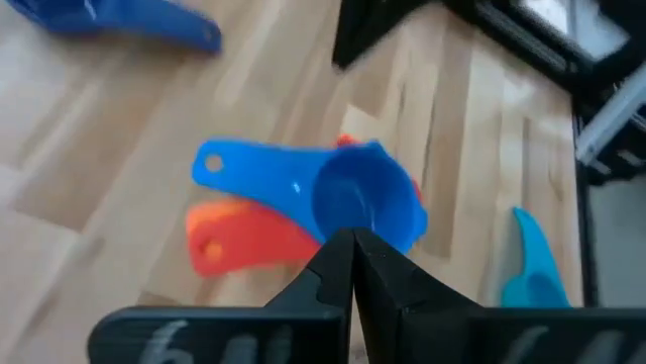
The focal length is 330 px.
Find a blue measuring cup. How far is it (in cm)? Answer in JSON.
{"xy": [341, 187], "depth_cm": 23.6}
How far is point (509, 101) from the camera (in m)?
0.40
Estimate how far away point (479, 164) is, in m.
0.34
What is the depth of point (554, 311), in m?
0.04
